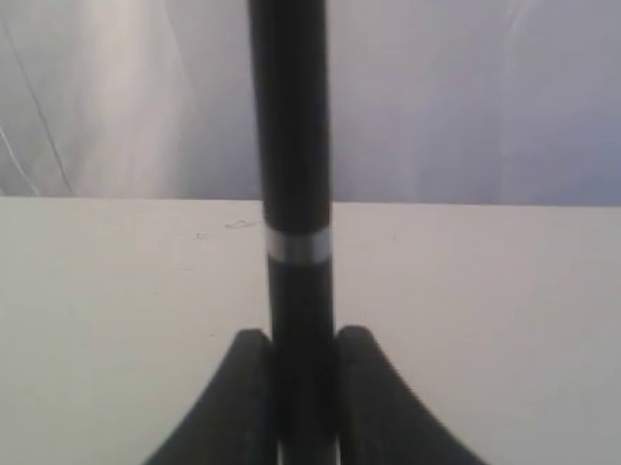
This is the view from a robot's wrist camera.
Prompt: Of the point at [225, 464] and the point at [185, 186], which is a longer way from the camera?
Response: The point at [185, 186].

Prompt: Is it more than 200 millimetres from the camera to the point at [479, 74]? Return a boolean.
Response: True

Prompt: hey which is further back, the point at [391, 99] or the point at [54, 183]
Response: The point at [54, 183].

Prompt: What is the depth value of the point at [70, 453]?
Response: 380 millimetres.

Prompt: I'd like the distance from the camera to the point at [553, 40].
Response: 477 millimetres.

